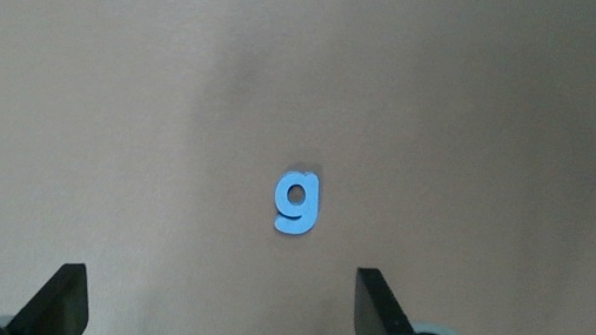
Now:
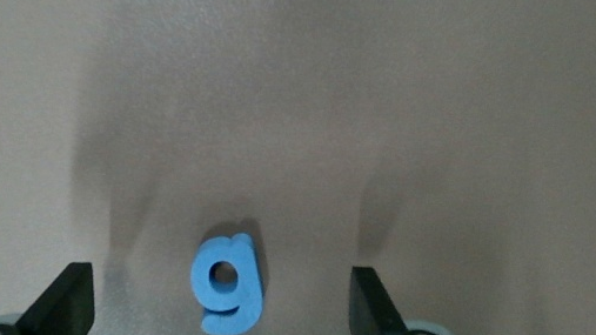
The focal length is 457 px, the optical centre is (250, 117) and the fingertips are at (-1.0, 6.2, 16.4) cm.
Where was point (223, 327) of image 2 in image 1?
[288, 227]
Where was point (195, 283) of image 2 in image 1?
[277, 195]
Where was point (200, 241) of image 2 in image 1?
[283, 171]
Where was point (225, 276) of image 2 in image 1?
[298, 194]
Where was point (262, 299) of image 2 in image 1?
[317, 214]
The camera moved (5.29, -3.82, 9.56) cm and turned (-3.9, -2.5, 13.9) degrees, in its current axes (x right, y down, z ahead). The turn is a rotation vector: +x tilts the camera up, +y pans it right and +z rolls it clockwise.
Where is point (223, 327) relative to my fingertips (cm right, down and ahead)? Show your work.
Match in image 1: (288, 227)
Lens distortion: small
With the camera's turn undone = (288, 227) rotated by (3.9, 2.5, -13.9) degrees = (329, 181)
Disparity in y = 181 - 327 = -146 px
Pixels from centre = 181 - 117 = 64 px
Depth = (focal length * move down - pixels from centre * move ahead) / disparity = (457 * (-3.82) - 64 * 9.56) / (-146) = (-1745.74 - 611.84) / (-146) = -2357.58 / (-146) = 16.1 cm
Right of the camera = (x - centre x) * depth / focal length = (223 - 250) * 16.1 / 457 = -1.0 cm
Down from the camera = (y - centre y) * depth / focal length = (327 - 117) * 16.1 / 457 = 7.4 cm
Offset = (right, down, depth) - fingertips = (-1.0, 7.4, 16.1) - (-1.0, 6.2, 16.4) = (0.0, 1.2, -0.3) cm
Between the fingers? maybe
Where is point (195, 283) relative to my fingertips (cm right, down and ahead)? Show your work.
Match in image 1: (277, 195)
Lens distortion: small
With the camera's turn undone = (277, 195) rotated by (3.9, 2.5, -13.9) degrees = (311, 153)
Disparity in y = 153 - 283 = -130 px
Pixels from centre = 153 - 117 = 36 px
Depth = (focal length * move down - pixels from centre * move ahead) / disparity = (457 * (-3.82) - 36 * 9.56) / (-130) = (-1745.74 - 344.16) / (-130) = -2089.9 / (-130) = 16.1 cm
Right of the camera = (x - centre x) * depth / focal length = (195 - 250) * 16.1 / 457 = -1.9 cm
Down from the camera = (y - centre y) * depth / focal length = (283 - 117) * 16.1 / 457 = 5.8 cm
Offset = (right, down, depth) - fingertips = (-1.9, 5.8, 16.1) - (-1.0, 6.2, 16.4) = (-0.9, -0.4, -0.3) cm
Between the fingers? yes
